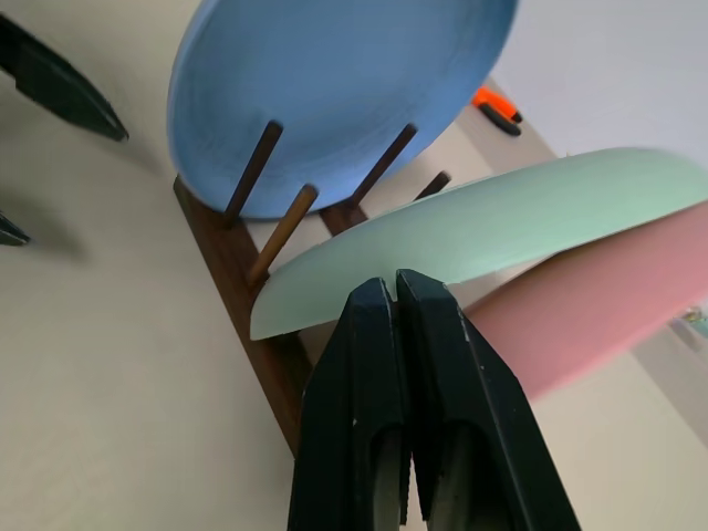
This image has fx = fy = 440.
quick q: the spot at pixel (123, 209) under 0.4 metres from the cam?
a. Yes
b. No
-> a.
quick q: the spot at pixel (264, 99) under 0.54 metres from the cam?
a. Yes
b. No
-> a.
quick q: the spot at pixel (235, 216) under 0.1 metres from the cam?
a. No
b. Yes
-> a.
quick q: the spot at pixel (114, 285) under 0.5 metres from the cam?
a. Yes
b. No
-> a.
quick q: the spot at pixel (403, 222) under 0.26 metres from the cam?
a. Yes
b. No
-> a.
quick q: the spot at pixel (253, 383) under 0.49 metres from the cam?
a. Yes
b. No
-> a.
